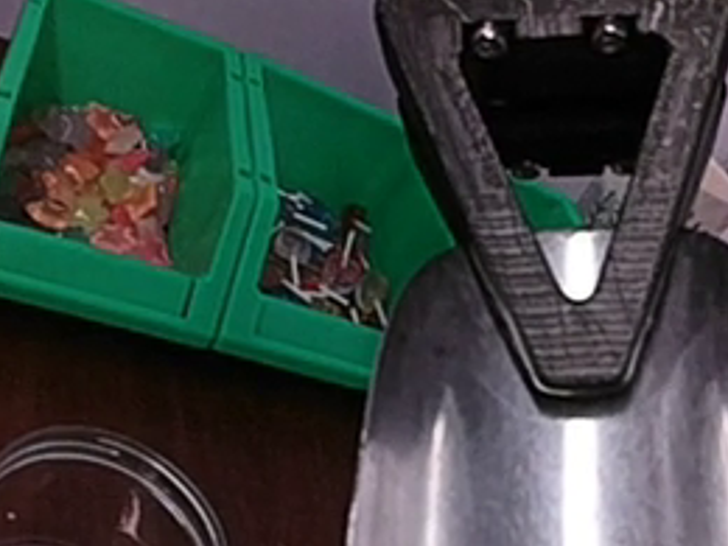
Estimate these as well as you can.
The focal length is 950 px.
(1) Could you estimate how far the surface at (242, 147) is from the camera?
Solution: 43.6 centimetres
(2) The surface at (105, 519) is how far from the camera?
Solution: 30.8 centimetres
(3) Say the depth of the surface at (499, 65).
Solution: 17.1 centimetres
